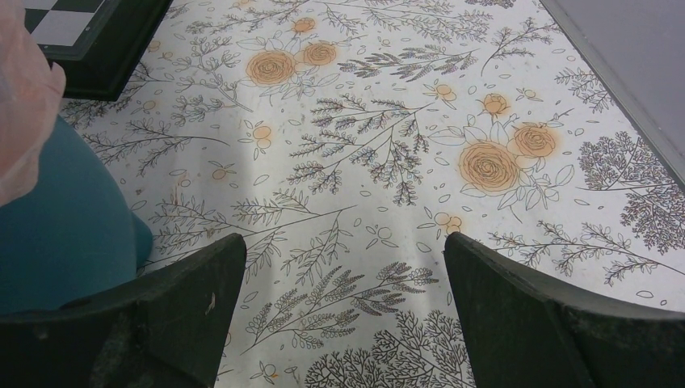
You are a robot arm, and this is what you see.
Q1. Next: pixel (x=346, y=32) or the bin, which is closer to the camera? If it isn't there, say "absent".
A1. bin

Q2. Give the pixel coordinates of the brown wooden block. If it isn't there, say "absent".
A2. absent

